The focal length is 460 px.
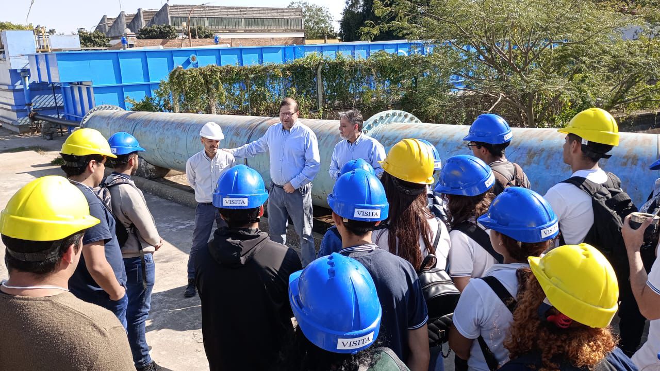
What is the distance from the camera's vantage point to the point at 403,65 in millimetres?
11539

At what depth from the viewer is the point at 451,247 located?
2.35m

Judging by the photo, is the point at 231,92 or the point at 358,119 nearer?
the point at 358,119

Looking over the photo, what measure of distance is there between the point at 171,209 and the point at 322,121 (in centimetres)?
306

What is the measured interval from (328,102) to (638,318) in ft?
41.9

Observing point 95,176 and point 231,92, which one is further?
point 231,92

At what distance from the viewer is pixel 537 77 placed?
8.61 meters

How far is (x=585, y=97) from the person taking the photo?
27.0 feet

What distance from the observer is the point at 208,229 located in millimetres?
4617

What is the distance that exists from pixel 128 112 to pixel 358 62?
315 inches

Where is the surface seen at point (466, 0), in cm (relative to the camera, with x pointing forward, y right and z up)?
(920, 274, 373)

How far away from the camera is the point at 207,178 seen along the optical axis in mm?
4535

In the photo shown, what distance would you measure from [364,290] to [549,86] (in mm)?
7731

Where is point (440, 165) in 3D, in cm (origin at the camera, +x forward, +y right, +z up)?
(348, 84, 15)

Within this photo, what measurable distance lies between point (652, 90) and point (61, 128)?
15.8m

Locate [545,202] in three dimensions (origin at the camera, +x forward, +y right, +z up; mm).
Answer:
(1994, 940, -75)

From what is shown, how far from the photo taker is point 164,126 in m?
7.87

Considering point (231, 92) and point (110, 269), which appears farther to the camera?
point (231, 92)

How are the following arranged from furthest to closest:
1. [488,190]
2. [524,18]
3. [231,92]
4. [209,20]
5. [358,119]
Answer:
[209,20], [231,92], [524,18], [358,119], [488,190]

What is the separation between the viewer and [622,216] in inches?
108

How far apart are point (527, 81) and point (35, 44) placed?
16076mm

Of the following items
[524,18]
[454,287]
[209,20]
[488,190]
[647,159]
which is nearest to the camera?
[454,287]

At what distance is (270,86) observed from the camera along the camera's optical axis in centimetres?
1381
